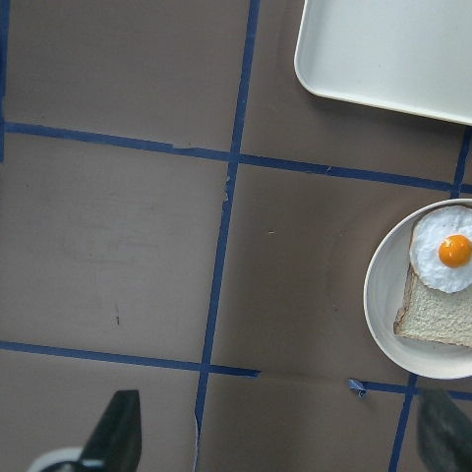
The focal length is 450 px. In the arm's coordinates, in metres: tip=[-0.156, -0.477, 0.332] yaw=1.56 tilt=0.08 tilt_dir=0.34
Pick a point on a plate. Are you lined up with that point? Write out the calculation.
Plate: pixel (424, 358)
Spot straight below the gripper: (242, 234)
Offset right in the picture ~ 0.202 m
Offset up in the picture ~ -0.142 m
Picture right, in the arm's axes = (cos(yaw), sin(yaw)) = (cos(1.56), sin(1.56)) = (0.011, 1.000)
Picture up, in the arm's axes = (-sin(yaw), cos(yaw)) = (-1.000, 0.011)
Move = offset right * picture right + offset up * picture up = 0.202 * (0.011, 1.000) + (-0.142) * (-1.000, 0.011) = (0.144, 0.200) m
New position = tip + move = (-0.156, -0.477) + (0.144, 0.200) = (-0.012, -0.277) m
Length of the move = sqrt(0.144**2 + 0.200**2) = 0.246 m
Lined up (within 0.02 m)? 0.246 >= 0.02, so no
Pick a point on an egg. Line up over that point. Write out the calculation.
Egg: pixel (451, 246)
Spot straight below the gripper: (242, 234)
Offset right in the picture ~ 0.212 m
Offset up in the picture ~ -0.010 m
Picture right, in the arm's axes = (cos(yaw), sin(yaw)) = (cos(1.56), sin(1.56)) = (0.011, 1.000)
Picture up, in the arm's axes = (-sin(yaw), cos(yaw)) = (-1.000, 0.011)
Move = offset right * picture right + offset up * picture up = 0.212 * (0.011, 1.000) + (-0.010) * (-1.000, 0.011) = (0.012, 0.212) m
New position = tip + move = (-0.156, -0.477) + (0.012, 0.212) = (-0.144, -0.265) m
Length of the move = sqrt(0.012**2 + 0.212**2) = 0.212 m
Lined up to begin with (within 0.02 m)? 0.212 >= 0.02, so no
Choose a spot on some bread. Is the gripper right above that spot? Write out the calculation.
Bread: pixel (460, 319)
Spot straight below the gripper: (242, 234)
Offset right in the picture ~ 0.236 m
Offset up in the picture ~ -0.094 m
Picture right, in the arm's axes = (cos(yaw), sin(yaw)) = (cos(1.56), sin(1.56)) = (0.011, 1.000)
Picture up, in the arm's axes = (-sin(yaw), cos(yaw)) = (-1.000, 0.011)
Move = offset right * picture right + offset up * picture up = 0.236 * (0.011, 1.000) + (-0.094) * (-1.000, 0.011) = (0.097, 0.235) m
New position = tip + move = (-0.156, -0.477) + (0.097, 0.235) = (-0.059, -0.242) m
Length of the move = sqrt(0.097**2 + 0.235**2) = 0.254 m
Lined up (within 0.02 m)? 0.254 >= 0.02, so no
